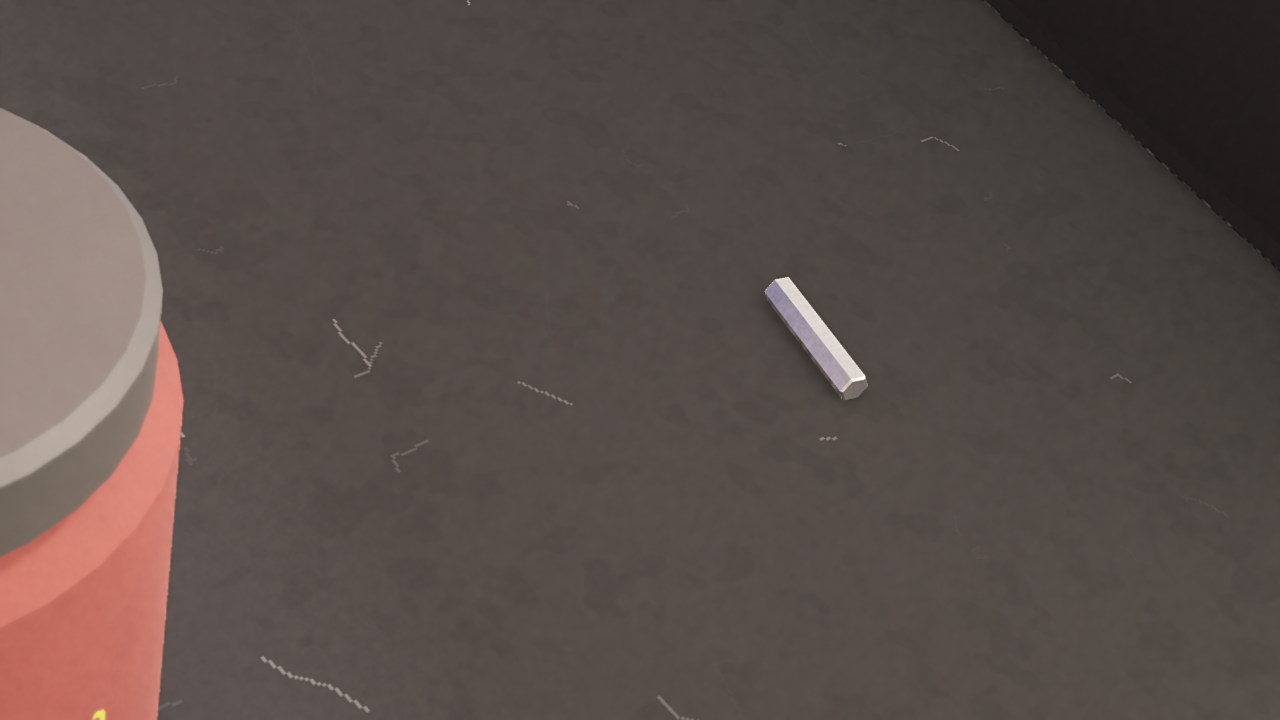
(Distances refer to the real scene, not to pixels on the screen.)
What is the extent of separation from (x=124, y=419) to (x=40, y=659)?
0.029 m

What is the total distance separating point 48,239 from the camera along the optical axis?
23.1 cm

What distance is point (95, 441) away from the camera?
8.49 inches

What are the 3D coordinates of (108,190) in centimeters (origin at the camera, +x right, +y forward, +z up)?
(-6.5, 24.0, 2.1)

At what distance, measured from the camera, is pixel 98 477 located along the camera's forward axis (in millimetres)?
221

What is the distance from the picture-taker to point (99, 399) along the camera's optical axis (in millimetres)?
215

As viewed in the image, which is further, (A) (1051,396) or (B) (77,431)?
(A) (1051,396)

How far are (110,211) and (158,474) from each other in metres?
0.032

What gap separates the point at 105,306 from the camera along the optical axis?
0.225 meters

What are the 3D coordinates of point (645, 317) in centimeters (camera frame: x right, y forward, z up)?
(0.1, 41.1, 0.9)

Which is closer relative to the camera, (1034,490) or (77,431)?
(77,431)

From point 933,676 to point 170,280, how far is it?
16.6 cm

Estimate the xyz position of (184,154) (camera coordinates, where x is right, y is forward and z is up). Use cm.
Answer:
(-9.7, 41.8, 4.4)

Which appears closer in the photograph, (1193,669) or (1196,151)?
(1193,669)

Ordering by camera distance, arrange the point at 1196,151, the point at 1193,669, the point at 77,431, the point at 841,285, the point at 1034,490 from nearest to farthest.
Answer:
the point at 77,431, the point at 1193,669, the point at 1034,490, the point at 841,285, the point at 1196,151

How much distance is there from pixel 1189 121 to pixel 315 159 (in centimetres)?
21.1

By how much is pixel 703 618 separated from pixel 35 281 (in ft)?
0.526

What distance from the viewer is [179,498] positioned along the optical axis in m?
0.347

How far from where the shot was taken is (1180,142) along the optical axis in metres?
0.486

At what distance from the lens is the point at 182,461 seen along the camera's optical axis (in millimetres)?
354

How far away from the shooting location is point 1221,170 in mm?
476

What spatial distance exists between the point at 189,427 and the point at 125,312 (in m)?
0.138

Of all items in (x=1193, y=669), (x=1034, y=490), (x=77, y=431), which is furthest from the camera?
(x=1034, y=490)
